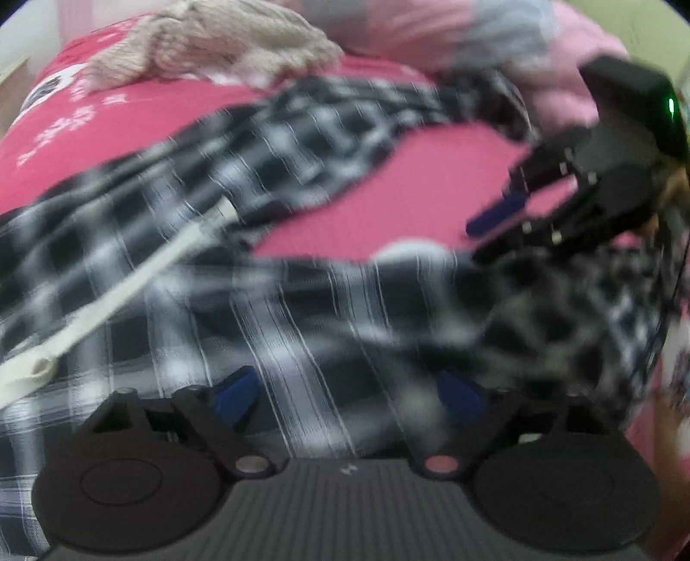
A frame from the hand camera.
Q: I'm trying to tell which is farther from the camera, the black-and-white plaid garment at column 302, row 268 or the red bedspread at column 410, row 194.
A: The red bedspread is further.
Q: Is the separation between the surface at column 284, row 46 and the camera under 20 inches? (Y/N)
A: Y
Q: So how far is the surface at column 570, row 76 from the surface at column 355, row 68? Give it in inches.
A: Somewhere around 13.8 inches.
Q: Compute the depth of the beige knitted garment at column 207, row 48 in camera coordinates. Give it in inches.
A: Roughly 12.2 inches.
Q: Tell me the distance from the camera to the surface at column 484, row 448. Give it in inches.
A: Its depth is about 2.5 inches.
